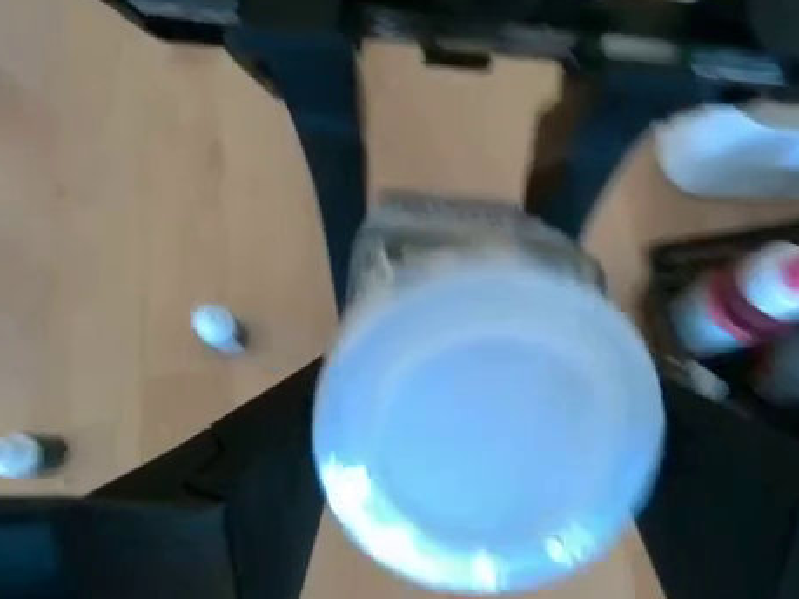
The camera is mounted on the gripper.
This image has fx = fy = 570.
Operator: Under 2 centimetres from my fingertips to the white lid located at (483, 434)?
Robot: No
